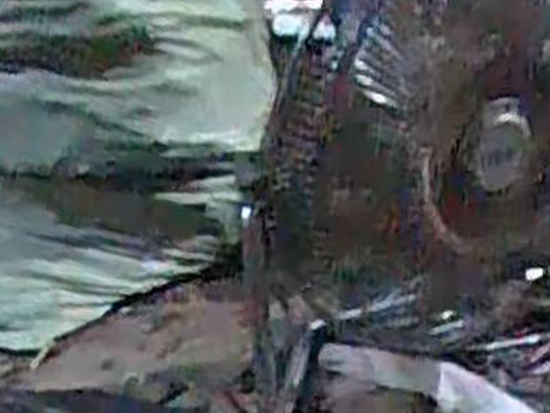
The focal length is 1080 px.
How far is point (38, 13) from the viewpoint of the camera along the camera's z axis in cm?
112.6

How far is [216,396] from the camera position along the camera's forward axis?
3.514 feet

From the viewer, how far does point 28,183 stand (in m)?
1.234

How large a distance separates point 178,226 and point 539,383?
17.33 inches

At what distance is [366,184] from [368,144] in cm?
6.1

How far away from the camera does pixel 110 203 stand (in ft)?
4.112

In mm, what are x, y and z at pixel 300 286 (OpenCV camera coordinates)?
(28, 88, 1191)

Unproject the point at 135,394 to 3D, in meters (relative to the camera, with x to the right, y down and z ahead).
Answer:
(-0.141, 0.190, 1.096)

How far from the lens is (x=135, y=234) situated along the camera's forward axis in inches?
49.96

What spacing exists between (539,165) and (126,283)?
0.495 m

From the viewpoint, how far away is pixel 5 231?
1.241m

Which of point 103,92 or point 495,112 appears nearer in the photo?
point 495,112

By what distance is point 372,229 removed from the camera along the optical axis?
3.623 feet

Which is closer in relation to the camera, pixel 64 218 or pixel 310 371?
pixel 310 371

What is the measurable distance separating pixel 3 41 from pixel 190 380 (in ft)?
1.356

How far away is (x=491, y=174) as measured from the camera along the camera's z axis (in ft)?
3.396

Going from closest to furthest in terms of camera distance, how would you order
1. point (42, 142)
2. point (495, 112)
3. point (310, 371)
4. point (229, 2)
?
point (495, 112)
point (310, 371)
point (42, 142)
point (229, 2)

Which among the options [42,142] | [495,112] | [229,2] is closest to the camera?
[495,112]

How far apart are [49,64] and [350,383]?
0.468 m

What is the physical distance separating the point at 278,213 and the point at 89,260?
259 millimetres

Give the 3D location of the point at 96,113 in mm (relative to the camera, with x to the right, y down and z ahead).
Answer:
(-200, -104, 1206)

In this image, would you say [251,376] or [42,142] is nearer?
[251,376]

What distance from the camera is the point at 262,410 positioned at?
1049mm
